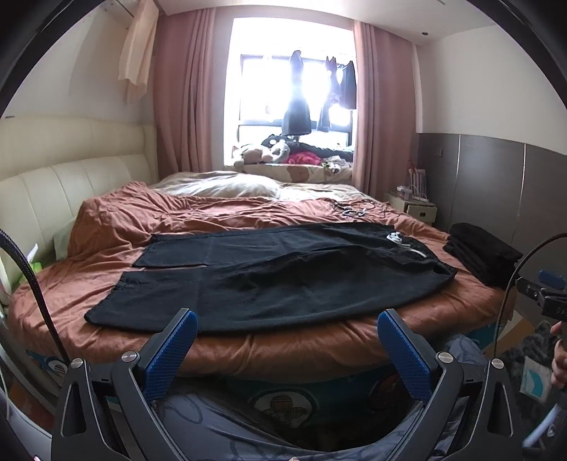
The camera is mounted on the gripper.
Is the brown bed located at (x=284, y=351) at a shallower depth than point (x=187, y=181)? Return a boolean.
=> True
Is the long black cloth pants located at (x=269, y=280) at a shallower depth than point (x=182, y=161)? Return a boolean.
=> True
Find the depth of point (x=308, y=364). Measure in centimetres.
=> 29.2 centimetres.
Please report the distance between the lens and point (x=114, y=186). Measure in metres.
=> 1.016 metres.
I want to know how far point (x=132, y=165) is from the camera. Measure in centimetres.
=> 126.0 centimetres.
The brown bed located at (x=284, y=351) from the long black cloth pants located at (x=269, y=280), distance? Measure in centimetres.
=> 15.5 centimetres.
